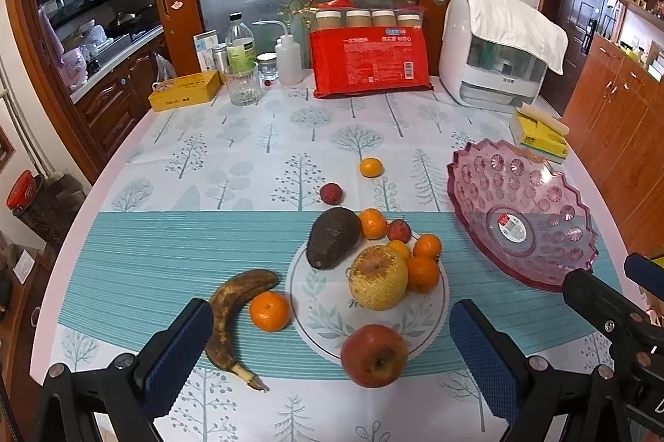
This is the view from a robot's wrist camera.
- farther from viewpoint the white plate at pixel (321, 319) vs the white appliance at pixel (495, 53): the white appliance
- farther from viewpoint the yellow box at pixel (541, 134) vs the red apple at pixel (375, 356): the yellow box
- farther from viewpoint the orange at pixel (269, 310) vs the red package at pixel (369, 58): the red package
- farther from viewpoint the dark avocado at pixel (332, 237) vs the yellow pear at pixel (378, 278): the dark avocado
